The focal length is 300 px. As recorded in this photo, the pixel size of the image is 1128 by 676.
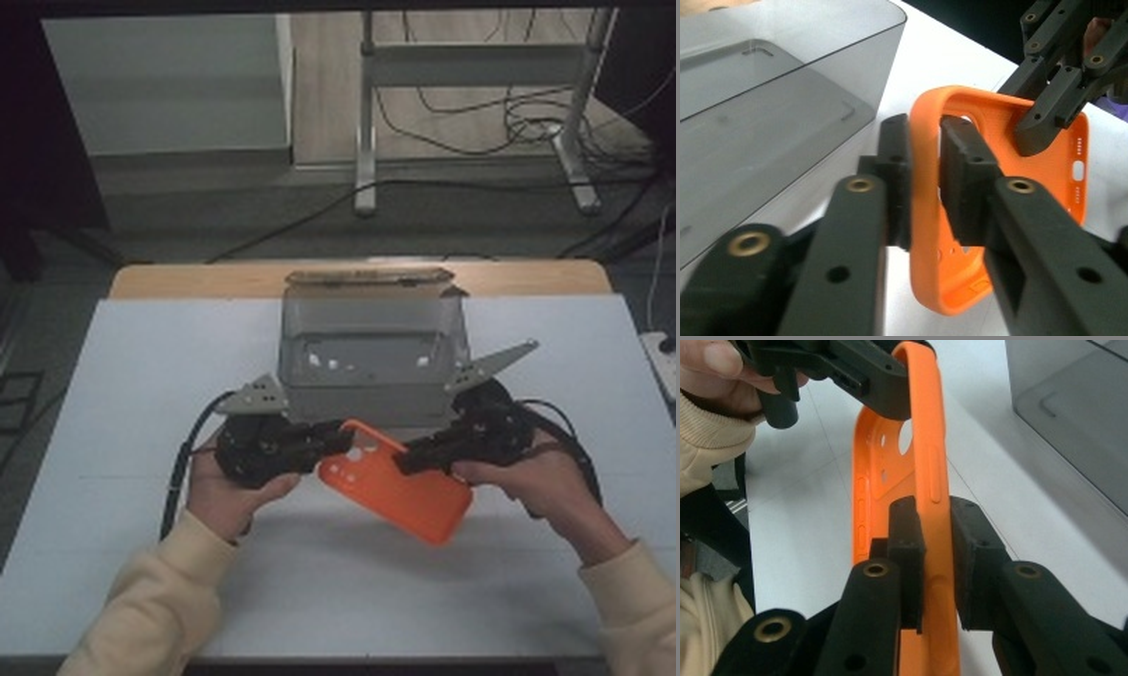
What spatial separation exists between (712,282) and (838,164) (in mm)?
202

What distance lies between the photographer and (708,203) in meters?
0.153

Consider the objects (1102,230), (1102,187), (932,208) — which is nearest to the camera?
(932,208)

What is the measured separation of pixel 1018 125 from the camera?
141mm

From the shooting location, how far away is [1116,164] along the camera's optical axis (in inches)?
14.73

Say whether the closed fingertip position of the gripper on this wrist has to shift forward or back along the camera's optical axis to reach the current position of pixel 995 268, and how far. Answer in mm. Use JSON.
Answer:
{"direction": "back", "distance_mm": 35}

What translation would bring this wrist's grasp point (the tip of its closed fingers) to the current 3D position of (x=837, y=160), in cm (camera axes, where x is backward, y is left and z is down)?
(-14.1, 5.9, -0.2)

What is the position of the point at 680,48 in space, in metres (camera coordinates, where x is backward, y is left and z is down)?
(-0.279, 0.207, -0.111)

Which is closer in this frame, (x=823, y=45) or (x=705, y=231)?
(x=705, y=231)

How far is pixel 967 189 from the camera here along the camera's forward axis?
0.079m

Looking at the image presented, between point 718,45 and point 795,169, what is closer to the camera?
point 795,169

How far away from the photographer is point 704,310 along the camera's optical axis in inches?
1.65

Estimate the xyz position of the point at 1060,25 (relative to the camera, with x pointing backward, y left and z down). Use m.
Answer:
(-0.163, -0.084, -0.077)

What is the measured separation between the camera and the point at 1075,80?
5.40 inches

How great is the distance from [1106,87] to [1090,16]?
58mm

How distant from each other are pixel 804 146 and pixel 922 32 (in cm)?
33.2

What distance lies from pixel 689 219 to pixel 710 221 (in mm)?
17

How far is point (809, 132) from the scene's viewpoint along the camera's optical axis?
0.199 metres

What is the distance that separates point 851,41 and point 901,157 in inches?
9.07

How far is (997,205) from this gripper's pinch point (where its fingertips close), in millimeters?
45

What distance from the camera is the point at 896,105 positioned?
1.044 ft

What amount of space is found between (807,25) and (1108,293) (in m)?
0.342

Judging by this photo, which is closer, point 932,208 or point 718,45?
point 932,208

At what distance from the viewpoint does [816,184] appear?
229mm

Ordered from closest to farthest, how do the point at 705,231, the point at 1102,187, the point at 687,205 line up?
the point at 687,205 < the point at 705,231 < the point at 1102,187

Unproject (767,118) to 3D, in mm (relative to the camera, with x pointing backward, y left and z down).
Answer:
(-152, 68, -25)

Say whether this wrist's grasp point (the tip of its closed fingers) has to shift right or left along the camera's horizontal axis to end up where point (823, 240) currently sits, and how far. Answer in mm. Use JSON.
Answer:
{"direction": "left", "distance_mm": 19}
